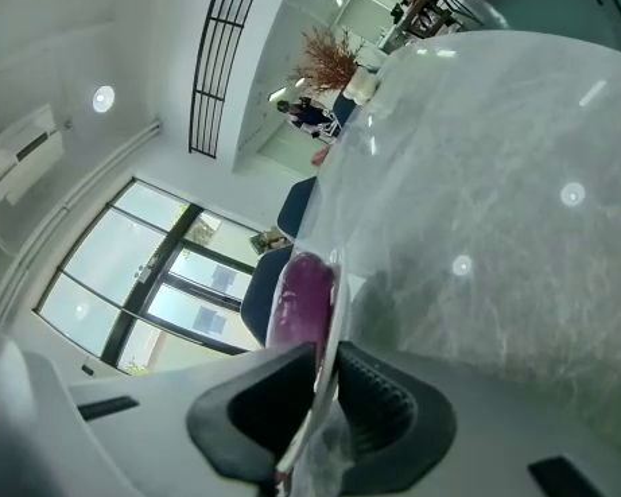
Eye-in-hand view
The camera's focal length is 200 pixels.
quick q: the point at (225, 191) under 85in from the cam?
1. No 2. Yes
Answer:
1
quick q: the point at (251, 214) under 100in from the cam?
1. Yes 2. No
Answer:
2
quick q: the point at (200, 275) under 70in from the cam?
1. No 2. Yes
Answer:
1
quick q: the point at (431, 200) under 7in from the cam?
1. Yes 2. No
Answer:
1
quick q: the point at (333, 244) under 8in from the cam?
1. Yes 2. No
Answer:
2
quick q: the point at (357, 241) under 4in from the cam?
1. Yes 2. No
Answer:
2
